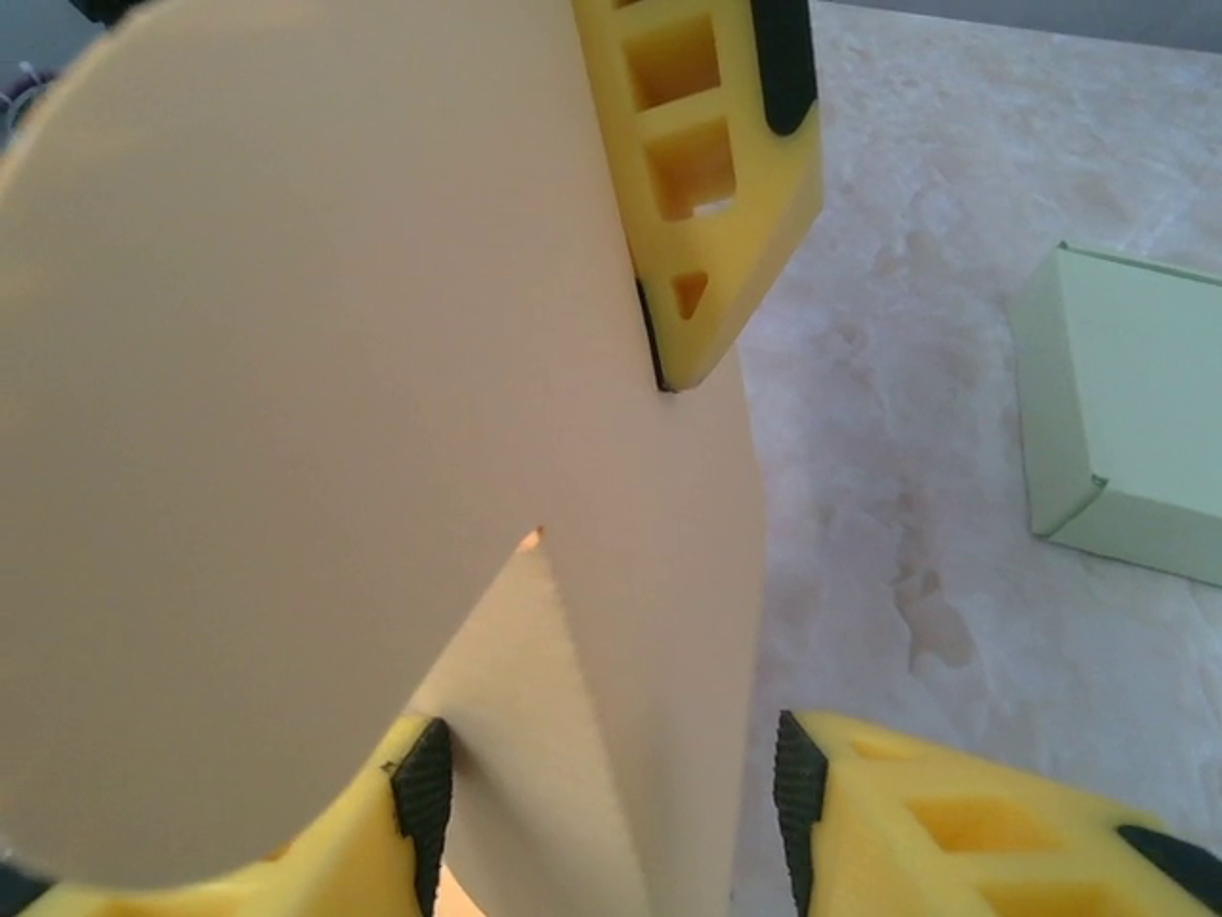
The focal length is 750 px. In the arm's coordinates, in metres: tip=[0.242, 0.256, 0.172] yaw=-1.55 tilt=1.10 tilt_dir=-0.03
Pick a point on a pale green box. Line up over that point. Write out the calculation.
Pale green box: at (1117, 335)
Spot straight below the gripper: (616, 750)
Gap right in the picture ≈ 0.235 m
Gap up in the picture ≈ 0.212 m
Picture right, in the arm's axes = (cos(yaw), sin(yaw)) = (cos(-1.55), sin(-1.55)) = (0.021, -1.000)
Picture up, in the arm's axes = (-sin(yaw), cos(yaw)) = (1.000, 0.021)
Move = gap right · picture right + gap up · picture up = 0.235 · (0.021, -1.000) + 0.212 · (1.000, 0.021) = (0.217, -0.231) m
New position = tip + move = (0.242, 0.256) + (0.217, -0.231) = (0.459, 0.025) m
Distance to move = √(0.217² + (-0.231)²) = 0.317 m
Already lined up (within 0.02 m)? 0.317 ≥ 0.02, so no
